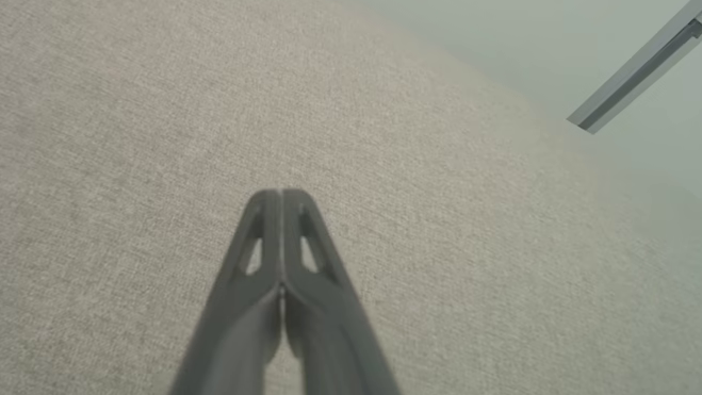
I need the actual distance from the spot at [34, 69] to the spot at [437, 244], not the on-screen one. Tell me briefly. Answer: Somewhere around 20.0 centimetres.
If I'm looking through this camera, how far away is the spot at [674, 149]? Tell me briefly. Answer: Maybe 95.3 centimetres.
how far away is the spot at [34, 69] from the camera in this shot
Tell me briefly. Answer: It's 19.9 centimetres away.
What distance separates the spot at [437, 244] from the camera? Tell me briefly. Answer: It's roughly 26.8 centimetres from the lens.
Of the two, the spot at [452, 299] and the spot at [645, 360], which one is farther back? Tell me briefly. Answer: The farther one is the spot at [645, 360].
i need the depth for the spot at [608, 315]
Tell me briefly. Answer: Its depth is about 31.1 centimetres.
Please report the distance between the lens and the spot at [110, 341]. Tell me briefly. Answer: About 15.8 centimetres.
